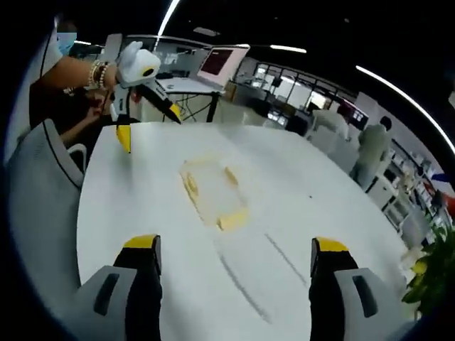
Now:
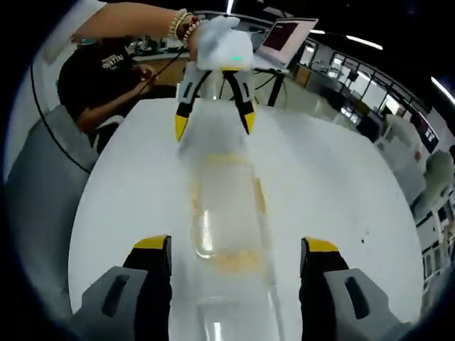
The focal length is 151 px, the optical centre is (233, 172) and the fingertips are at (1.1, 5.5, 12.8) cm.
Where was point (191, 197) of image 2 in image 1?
[184, 183]
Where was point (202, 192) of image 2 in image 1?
[194, 178]
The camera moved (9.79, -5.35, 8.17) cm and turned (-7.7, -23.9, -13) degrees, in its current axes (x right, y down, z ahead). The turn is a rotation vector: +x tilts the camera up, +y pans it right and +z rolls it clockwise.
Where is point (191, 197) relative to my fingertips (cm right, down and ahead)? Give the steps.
Same point in image 1: (184, 183)
Lens distortion: small
With the camera's turn undone = (184, 183) rotated by (7.7, 23.9, 13) degrees = (249, 159)
Parallax in x = 249 − 191 = 58 px
Pixels from centre = 249 − 233 = 16 px
Depth = (focal length × move right − pixels from centre × move ahead) ÷ parallax = (151 × 9.79 − 16 × 8.17) ÷ 58 = (1478.29 − 130.72) ÷ 58 = 1347.57 ÷ 58 = 23.2 cm
Right of the camera ≈ -6.6 cm
Down from the camera ≈ 4.0 cm
From the fingertips = (right, down, depth) − fingertips = (-6.6, 4.0, 23.2) − (1.1, 5.5, 12.8) = (-7.7, -1.5, 10.4) cm
If I closed now, would that point be between the fingertips? no
